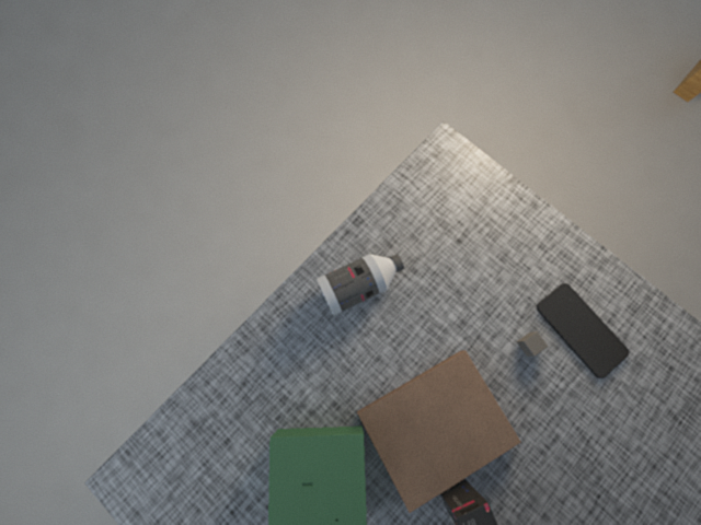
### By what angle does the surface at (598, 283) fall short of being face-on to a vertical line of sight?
0°.

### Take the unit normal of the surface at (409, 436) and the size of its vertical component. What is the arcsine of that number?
90°.

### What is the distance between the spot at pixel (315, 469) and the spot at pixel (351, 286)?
27.6 centimetres.

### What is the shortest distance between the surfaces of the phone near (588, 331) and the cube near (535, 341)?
3.7 centimetres.

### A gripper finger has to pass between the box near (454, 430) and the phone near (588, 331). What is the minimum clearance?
15.6 centimetres.

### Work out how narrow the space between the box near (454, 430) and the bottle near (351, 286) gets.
15.0 centimetres.

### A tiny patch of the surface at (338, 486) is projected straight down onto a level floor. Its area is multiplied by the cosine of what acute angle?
0°.

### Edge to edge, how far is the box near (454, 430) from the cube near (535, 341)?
9.3 centimetres.

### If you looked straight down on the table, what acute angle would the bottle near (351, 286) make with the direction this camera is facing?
63°.

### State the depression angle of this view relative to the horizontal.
76°.

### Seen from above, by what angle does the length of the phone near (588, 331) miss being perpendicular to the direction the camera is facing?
52°.

